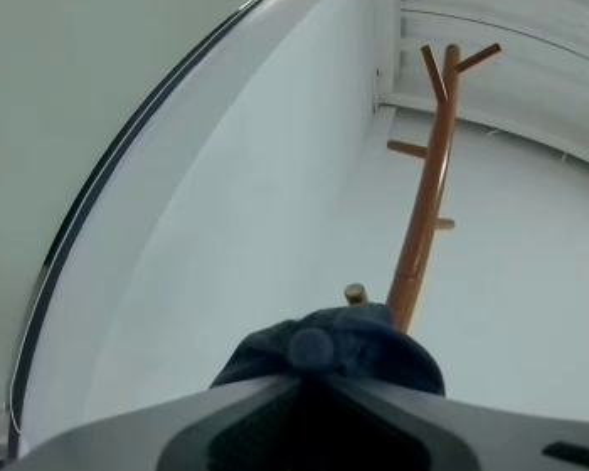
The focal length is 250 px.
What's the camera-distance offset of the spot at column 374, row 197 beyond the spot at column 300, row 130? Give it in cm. 57.3cm.
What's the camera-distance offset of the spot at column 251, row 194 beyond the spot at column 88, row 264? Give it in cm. 20.3cm.
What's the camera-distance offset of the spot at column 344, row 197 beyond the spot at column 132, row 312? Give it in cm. 95.8cm.
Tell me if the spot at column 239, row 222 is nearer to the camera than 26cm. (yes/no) No.
